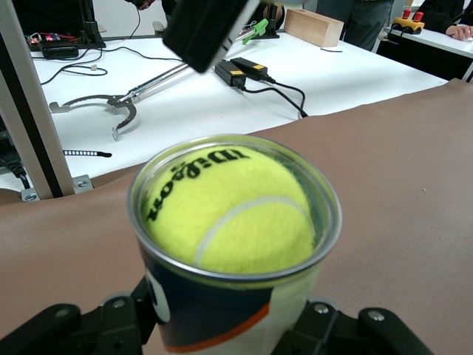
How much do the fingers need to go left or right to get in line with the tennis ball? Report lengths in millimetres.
Right by 6 mm
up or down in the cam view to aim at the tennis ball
Up
